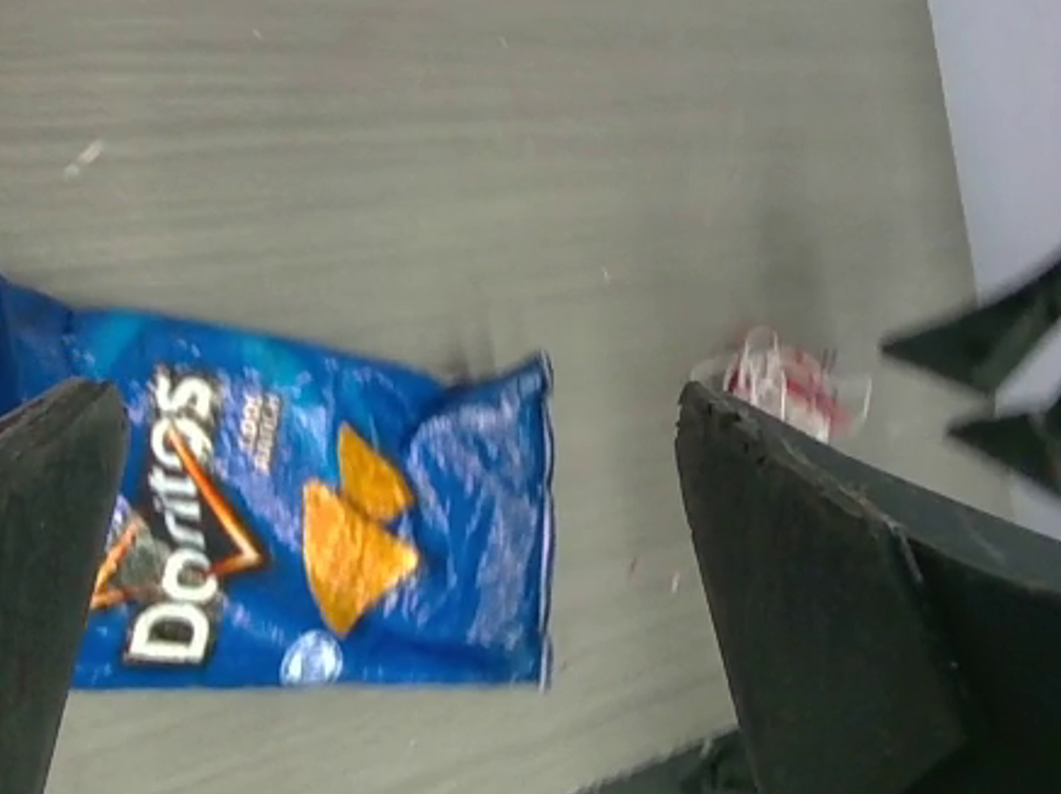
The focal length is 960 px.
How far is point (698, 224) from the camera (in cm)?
62.7
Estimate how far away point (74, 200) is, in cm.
44.8
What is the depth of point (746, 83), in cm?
66.5
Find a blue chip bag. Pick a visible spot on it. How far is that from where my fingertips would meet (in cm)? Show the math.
Where the fingertips would meet: pixel (398, 404), depth ≈ 14.9 cm
Blue chip bag: pixel (333, 518), depth ≈ 46.2 cm
Ahead = object depth − fingertip depth = 46.2 − 14.9 = 31.3 cm
Right of the fingertips ≈ -3.8 cm
Down from the fingertips ≈ 9.4 cm
Straight-line distance = √(ahead² + right² + down²) = √(31.3² + (-3.8)² + 9.4²) = 32.9 cm
